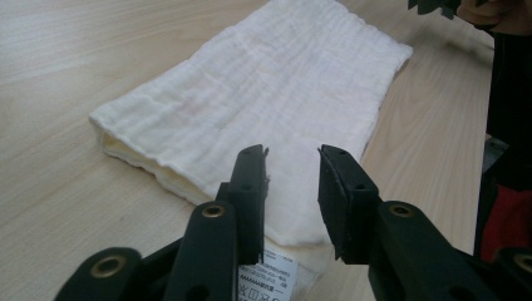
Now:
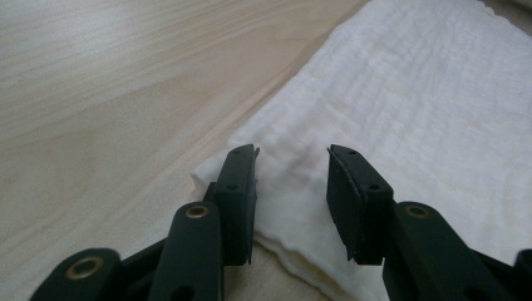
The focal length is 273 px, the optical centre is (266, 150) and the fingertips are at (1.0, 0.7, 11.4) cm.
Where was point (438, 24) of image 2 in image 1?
[314, 28]
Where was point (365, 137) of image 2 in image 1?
[236, 98]
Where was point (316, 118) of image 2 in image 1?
[196, 82]
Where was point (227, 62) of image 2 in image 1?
[135, 54]
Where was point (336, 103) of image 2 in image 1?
[214, 73]
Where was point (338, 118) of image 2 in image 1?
[214, 84]
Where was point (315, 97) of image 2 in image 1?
[196, 68]
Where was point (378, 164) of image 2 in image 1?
[245, 120]
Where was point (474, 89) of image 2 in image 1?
[337, 73]
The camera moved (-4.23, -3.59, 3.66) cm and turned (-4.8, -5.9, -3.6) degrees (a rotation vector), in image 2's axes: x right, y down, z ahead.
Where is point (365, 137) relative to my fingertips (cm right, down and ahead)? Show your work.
Same point in image 1: (236, 98)
Lens distortion: small
Without the rotation = (236, 98) rotated by (4.8, 5.9, 3.6) degrees = (268, 73)
Disparity in x = 268 - 365 = -97 px
Pixels from centre = 268 - 266 = 2 px
Depth = (focal length * move right - pixels from centre * move ahead) / disparity = (273 * (-4.23) - 2 * 3.66) / (-97) = (-1154.79 - 7.32) / (-97) = -1162.11 / (-97) = 12.0 cm
Right of the camera = (x - centre x) * depth / focal length = (365 - 266) * 12.0 / 273 = 4.4 cm
Down from the camera = (y - centre y) * depth / focal length = (137 - 150) * 12.0 / 273 = -0.6 cm
From the fingertips = (right, down, depth) - fingertips = (4.4, -0.6, 12.0) - (1.0, 0.7, 11.4) = (3.4, -1.3, 0.6) cm
Between the fingers? maybe
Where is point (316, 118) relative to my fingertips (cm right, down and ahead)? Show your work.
Same point in image 1: (196, 82)
Lens distortion: small
Without the rotation = (196, 82) rotated by (4.8, 5.9, 3.6) degrees = (229, 55)
Disparity in x = 229 - 316 = -87 px
Pixels from centre = 229 - 266 = -37 px
Depth = (focal length * move right - pixels from centre * move ahead) / disparity = (273 * (-4.23) - (-37) * 3.66) / (-87) = (-1154.79 - (-135.42)) / (-87) = -1019.37 / (-87) = 11.7 cm
Right of the camera = (x - centre x) * depth / focal length = (316 - 266) * 11.7 / 273 = 2.1 cm
Down from the camera = (y - centre y) * depth / focal length = (118 - 150) * 11.7 / 273 = -1.4 cm
From the fingertips = (right, down, depth) - fingertips = (2.1, -1.4, 11.7) - (1.0, 0.7, 11.4) = (1.1, -2.1, 0.3) cm
Between the fingers? no
